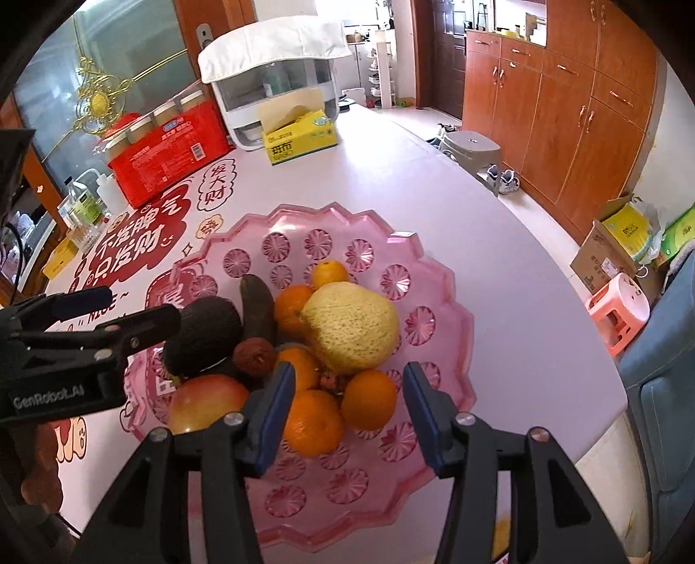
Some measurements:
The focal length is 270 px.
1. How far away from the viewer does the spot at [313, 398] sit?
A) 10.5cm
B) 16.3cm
B) 16.3cm
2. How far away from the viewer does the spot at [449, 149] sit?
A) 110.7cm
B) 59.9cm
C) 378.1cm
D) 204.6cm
A) 110.7cm
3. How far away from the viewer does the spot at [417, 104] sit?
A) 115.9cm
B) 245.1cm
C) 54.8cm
B) 245.1cm
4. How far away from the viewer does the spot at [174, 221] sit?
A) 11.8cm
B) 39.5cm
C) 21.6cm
B) 39.5cm
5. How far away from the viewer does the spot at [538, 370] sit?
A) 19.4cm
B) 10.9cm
A) 19.4cm
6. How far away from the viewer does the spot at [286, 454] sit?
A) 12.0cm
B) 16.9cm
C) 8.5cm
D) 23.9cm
B) 16.9cm
